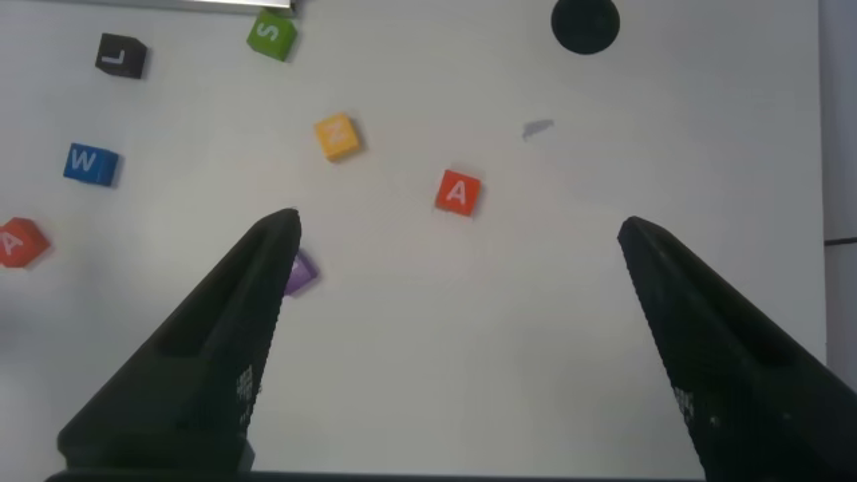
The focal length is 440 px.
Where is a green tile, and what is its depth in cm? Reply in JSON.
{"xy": [272, 34], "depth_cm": 35.3}
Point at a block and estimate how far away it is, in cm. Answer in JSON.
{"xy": [121, 60], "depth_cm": 35.3}
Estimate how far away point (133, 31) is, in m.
0.371
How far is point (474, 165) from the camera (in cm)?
36.3
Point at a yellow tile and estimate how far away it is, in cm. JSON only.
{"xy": [335, 129], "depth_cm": 34.9}
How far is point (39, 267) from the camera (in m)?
0.359
